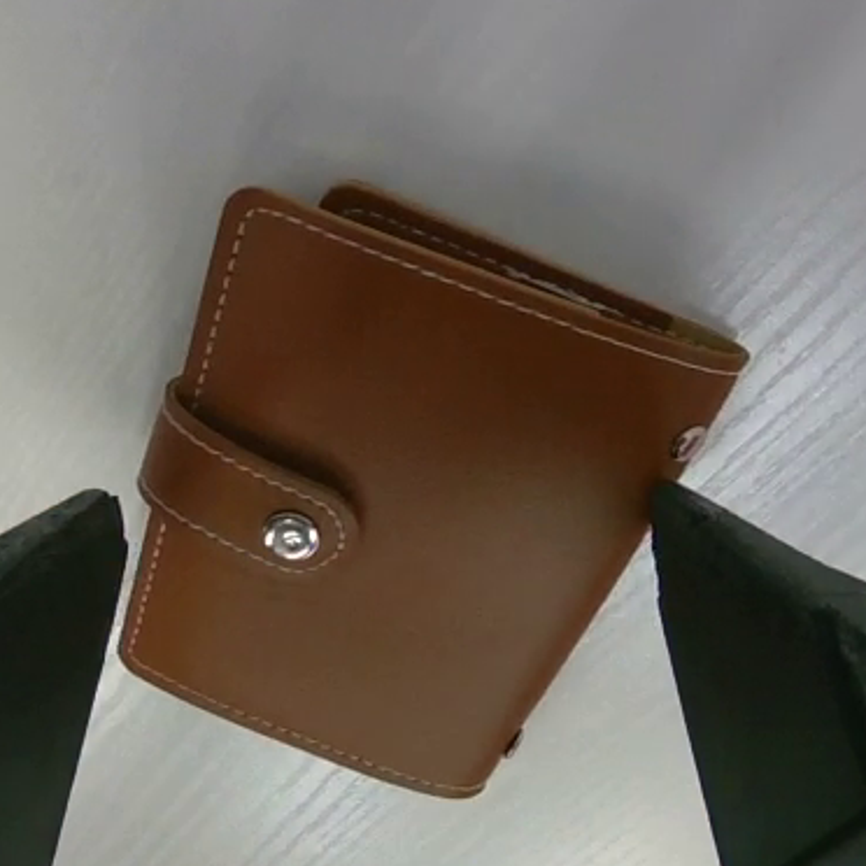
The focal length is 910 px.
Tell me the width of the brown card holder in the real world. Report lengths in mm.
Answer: About 80 mm.
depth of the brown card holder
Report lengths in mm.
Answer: About 142 mm.
